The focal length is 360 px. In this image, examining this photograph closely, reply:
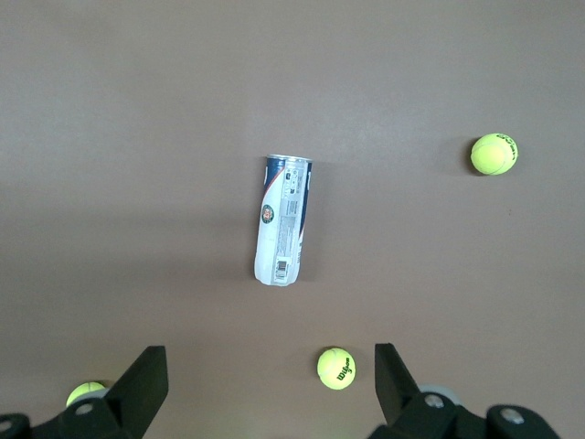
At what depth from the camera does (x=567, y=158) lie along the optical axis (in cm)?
60.4

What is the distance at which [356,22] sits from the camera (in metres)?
0.57

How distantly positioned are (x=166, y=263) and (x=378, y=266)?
1.256ft

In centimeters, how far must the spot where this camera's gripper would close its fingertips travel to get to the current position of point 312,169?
47.4

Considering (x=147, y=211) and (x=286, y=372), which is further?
(x=286, y=372)

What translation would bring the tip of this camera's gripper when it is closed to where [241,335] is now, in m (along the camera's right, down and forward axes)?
(-0.088, 0.153, 0.495)

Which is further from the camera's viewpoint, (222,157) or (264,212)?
(222,157)

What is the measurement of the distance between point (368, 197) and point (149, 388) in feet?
1.74

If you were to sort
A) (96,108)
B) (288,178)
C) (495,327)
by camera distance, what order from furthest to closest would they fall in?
(495,327), (96,108), (288,178)

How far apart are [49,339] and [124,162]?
0.37 m

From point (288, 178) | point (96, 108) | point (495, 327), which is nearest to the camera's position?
point (288, 178)

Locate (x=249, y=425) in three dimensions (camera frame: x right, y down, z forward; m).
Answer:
(-0.089, 0.402, 0.689)

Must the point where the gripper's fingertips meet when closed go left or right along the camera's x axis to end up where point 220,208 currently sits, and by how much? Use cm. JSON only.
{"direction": "left", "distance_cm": 11.9}

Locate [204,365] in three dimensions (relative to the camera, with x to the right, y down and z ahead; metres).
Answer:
(-0.171, 0.274, 0.669)

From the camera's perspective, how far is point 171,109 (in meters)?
0.60

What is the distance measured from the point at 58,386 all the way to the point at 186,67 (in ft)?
2.12

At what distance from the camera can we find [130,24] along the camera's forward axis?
0.58 metres

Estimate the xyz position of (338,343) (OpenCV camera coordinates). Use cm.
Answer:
(8.3, 22.9, 66.0)

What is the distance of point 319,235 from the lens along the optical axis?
2.066 ft

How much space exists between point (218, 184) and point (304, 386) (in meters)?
0.41

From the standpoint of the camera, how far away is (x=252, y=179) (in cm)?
61.6

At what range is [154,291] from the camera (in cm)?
64.7

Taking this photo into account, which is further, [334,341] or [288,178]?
[334,341]

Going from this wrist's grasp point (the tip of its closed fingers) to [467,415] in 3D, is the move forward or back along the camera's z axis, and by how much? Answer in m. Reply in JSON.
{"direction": "back", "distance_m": 0.059}

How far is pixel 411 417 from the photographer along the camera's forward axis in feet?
0.32

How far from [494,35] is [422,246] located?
0.37 meters

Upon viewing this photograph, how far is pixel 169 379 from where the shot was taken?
2.211 feet
